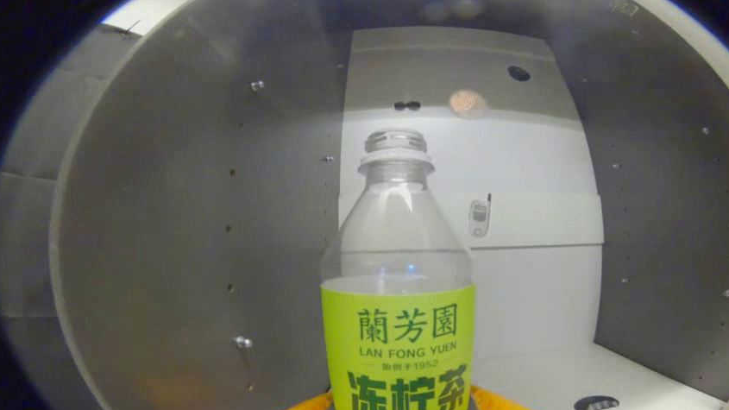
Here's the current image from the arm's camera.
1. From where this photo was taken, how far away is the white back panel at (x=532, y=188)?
12.5 inches or so.
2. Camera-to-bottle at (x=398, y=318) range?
3.0 inches.
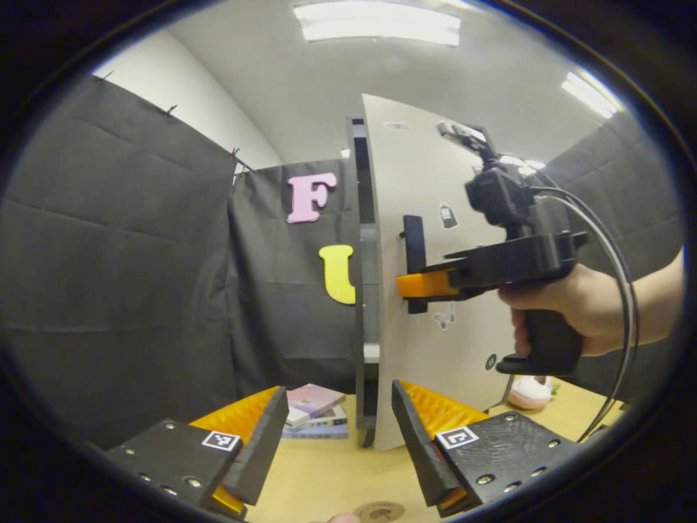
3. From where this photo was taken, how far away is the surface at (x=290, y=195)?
49.1 inches or so.
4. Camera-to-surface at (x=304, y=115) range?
79.3 inches.
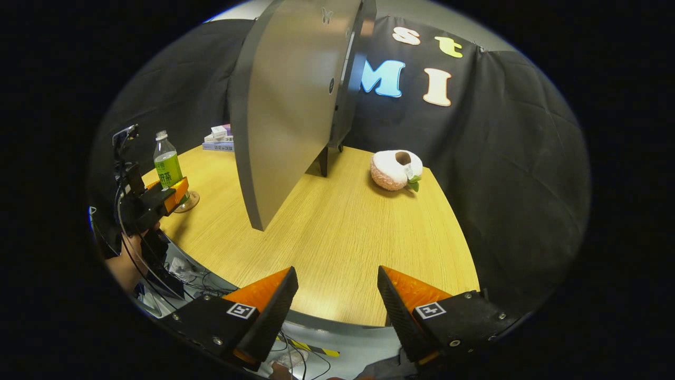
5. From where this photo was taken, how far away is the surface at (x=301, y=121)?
7.6 inches or so.
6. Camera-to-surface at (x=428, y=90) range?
24.4 inches.
